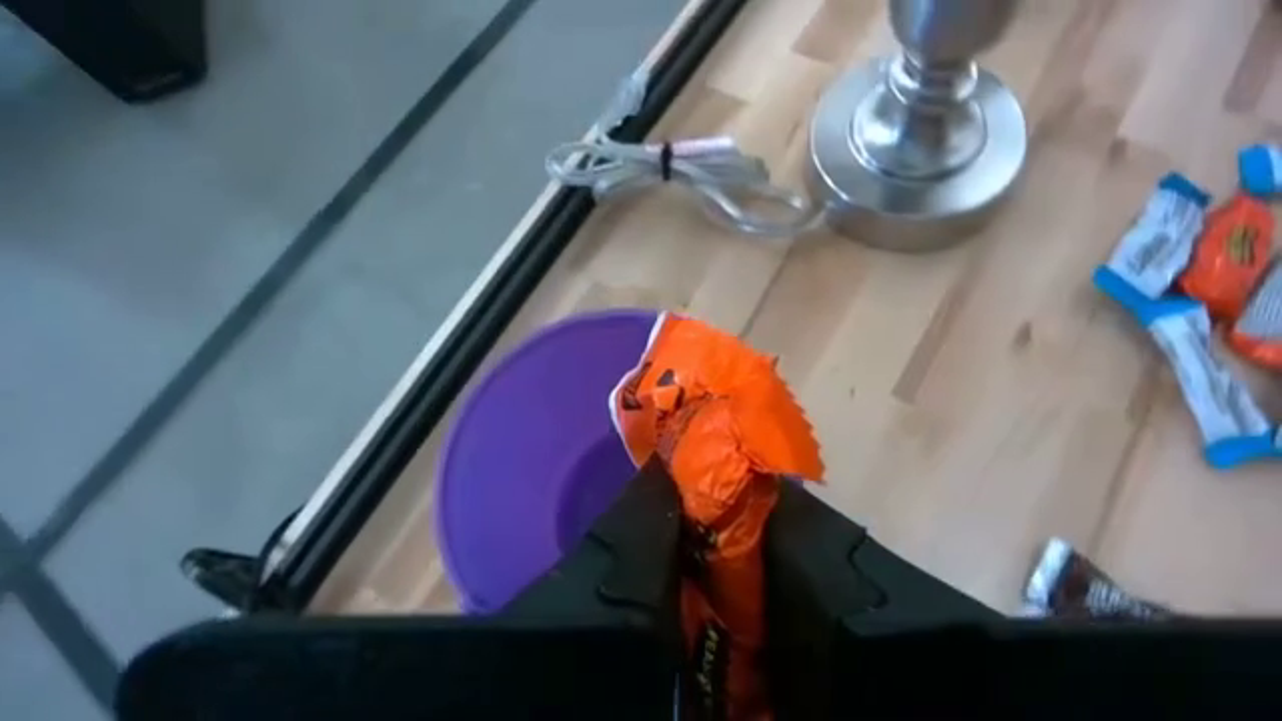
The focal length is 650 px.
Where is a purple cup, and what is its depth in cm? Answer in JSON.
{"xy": [535, 469], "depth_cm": 34.8}
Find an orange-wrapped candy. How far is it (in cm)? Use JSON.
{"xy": [706, 409], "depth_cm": 9.4}
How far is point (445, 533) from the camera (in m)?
0.263
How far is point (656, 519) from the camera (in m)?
0.079
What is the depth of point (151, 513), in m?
1.447
